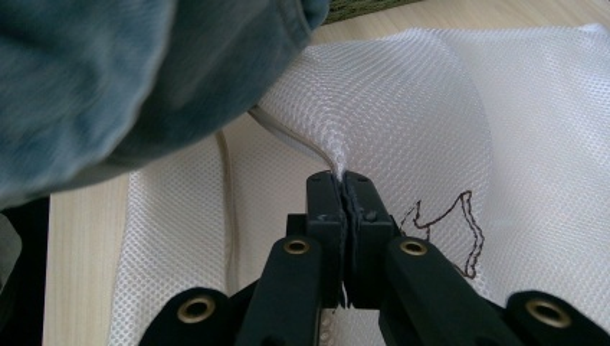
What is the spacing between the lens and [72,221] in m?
0.261

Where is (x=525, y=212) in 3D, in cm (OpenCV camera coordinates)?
(17.2, 3.1, 24.1)

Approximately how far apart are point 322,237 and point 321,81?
0.103 metres

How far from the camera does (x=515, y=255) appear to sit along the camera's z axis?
228mm

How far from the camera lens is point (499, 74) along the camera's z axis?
0.983ft

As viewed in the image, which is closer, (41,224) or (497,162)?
(497,162)

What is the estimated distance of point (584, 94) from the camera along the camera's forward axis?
28.3 centimetres

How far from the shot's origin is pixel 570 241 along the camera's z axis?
0.229 metres

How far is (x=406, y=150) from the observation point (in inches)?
6.30

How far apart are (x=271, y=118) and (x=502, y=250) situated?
0.196m

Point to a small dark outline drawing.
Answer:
(449, 216)

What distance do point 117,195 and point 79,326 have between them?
102 mm

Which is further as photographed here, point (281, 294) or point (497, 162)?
point (497, 162)

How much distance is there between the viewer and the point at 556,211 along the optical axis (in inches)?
9.43

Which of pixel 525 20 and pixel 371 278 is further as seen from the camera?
pixel 525 20

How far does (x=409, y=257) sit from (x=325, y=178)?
0.168 ft

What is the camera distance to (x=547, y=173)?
253 mm

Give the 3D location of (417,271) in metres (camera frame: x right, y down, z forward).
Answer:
(0.023, 0.020, 0.062)
